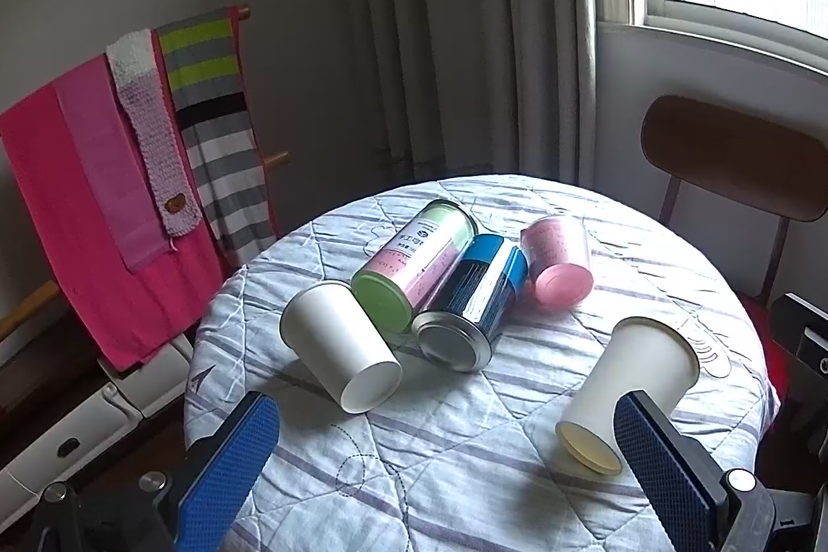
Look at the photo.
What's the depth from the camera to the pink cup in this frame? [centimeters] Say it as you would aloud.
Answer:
Thirty-four centimetres
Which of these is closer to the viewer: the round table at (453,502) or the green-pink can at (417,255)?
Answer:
The round table
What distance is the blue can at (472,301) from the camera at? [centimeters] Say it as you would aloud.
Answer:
Thirty centimetres
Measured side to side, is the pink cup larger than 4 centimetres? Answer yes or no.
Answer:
Yes
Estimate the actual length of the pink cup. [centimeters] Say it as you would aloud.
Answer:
Nine centimetres
